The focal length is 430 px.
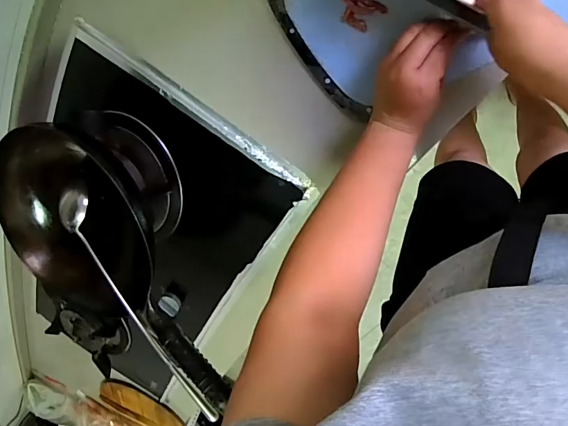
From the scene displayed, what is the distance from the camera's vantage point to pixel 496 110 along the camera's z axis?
1151 mm

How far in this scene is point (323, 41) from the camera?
45.4cm

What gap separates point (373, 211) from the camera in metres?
0.388

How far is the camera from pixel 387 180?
0.403 meters

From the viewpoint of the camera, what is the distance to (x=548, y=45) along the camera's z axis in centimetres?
26.9

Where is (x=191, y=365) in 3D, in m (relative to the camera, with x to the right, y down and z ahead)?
(-0.126, 0.185, 0.512)

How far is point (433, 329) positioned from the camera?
0.198 meters

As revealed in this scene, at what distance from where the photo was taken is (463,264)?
0.326 m

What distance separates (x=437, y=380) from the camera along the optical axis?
163mm

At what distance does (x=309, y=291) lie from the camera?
0.354 meters
